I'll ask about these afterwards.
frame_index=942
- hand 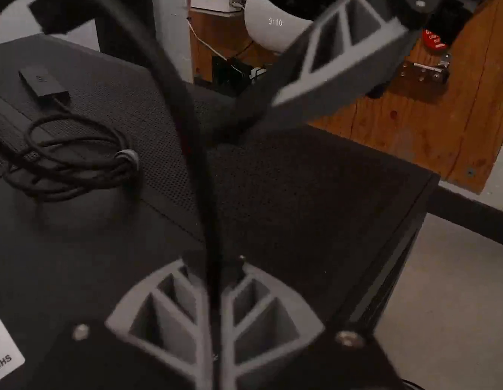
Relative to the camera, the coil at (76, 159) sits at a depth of 257 mm.
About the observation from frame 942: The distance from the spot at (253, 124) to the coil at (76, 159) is 206 mm.
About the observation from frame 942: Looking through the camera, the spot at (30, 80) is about 356 mm away.
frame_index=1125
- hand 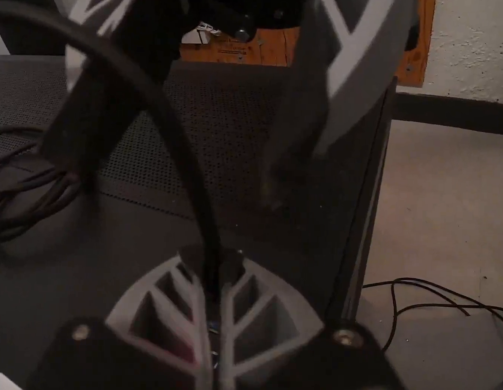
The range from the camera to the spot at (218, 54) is 1310 mm.
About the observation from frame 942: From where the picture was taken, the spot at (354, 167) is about 261 mm away.
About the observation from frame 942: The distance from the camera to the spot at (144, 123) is 304 mm.
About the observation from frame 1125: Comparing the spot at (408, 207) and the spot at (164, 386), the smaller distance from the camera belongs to the spot at (164, 386).
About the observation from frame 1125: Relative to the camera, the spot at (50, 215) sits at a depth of 193 mm.
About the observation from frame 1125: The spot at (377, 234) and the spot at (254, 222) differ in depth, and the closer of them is the spot at (254, 222).
